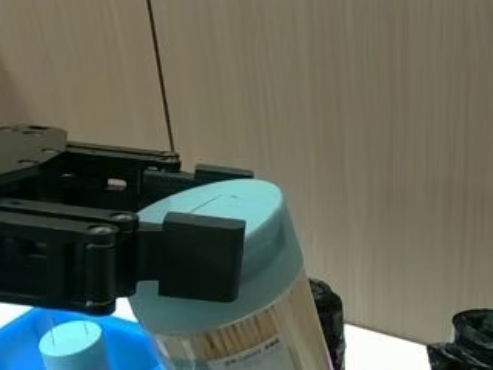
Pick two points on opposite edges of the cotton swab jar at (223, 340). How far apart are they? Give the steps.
Physical size ≈ 4.4 cm
Opposite edges: (163, 356), (316, 316)
Size in pixels = √((316 − 163)² + (356 − 316)²) = 158 px
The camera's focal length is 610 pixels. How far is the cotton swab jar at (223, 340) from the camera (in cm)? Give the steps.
Distance = focal length × physical size / size in pixels = 610 × 4.4 / 158 = 17.0 cm
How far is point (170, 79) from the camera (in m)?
0.64
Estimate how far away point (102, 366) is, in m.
0.50
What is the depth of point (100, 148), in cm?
20.0
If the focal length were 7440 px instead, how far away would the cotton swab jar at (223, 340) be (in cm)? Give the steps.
Distance = focal length × physical size / size in pixels = 7440 × 4.4 / 158 = 207.2 cm
